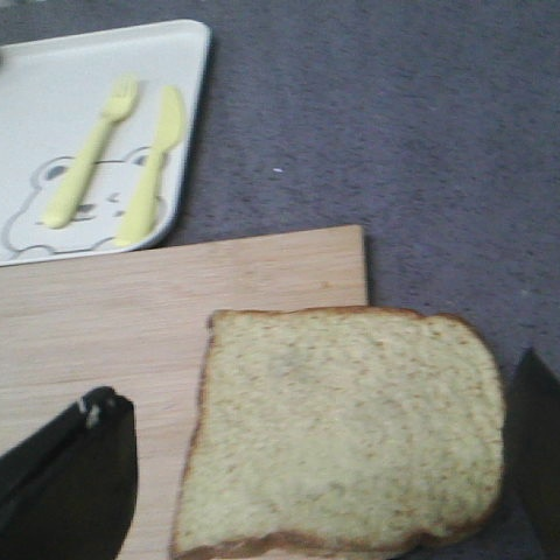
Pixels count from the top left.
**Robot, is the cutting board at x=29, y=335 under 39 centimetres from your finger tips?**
yes

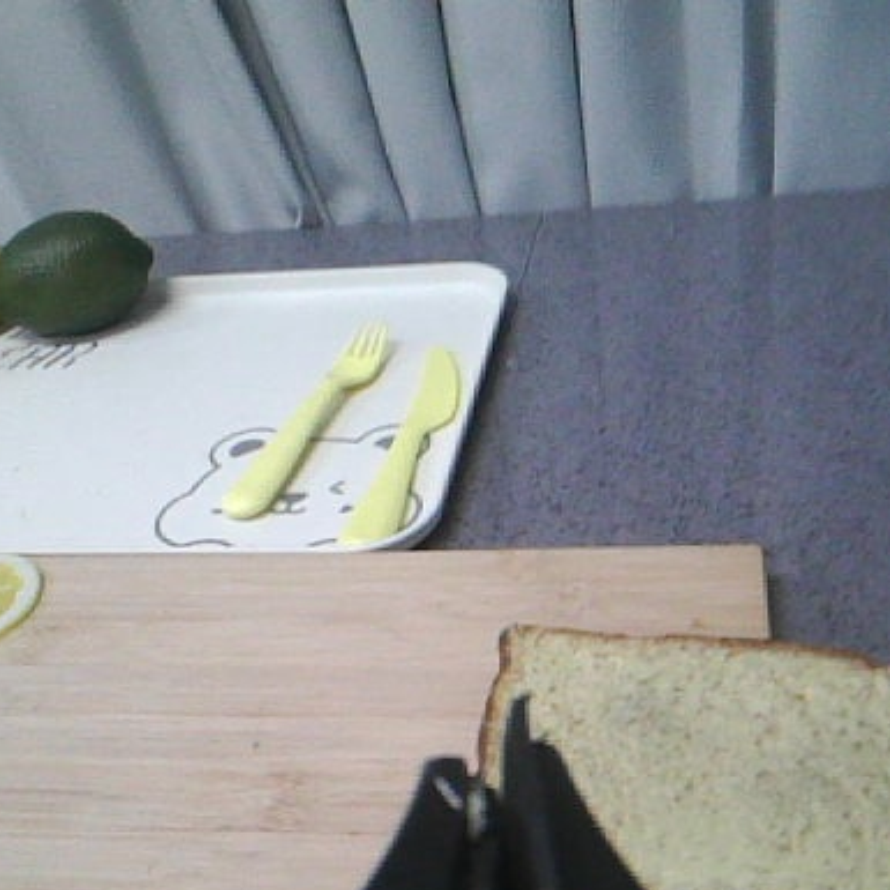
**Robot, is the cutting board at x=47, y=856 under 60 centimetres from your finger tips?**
yes

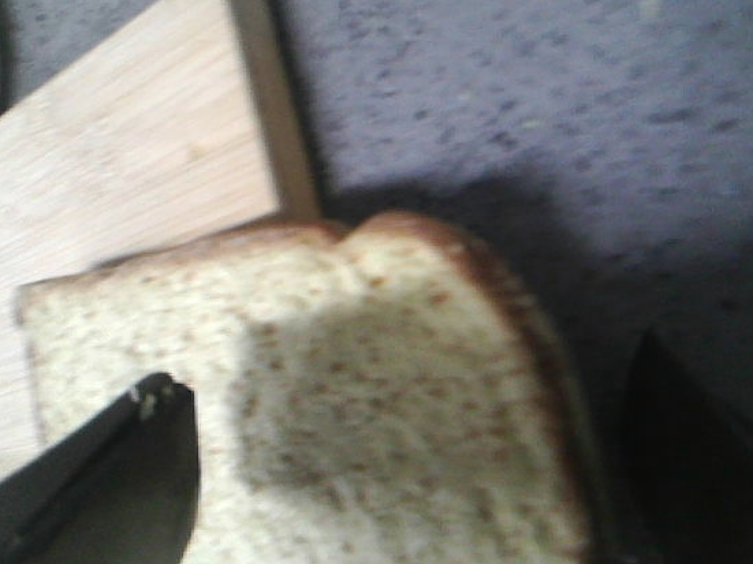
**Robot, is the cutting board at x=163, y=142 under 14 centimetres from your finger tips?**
yes

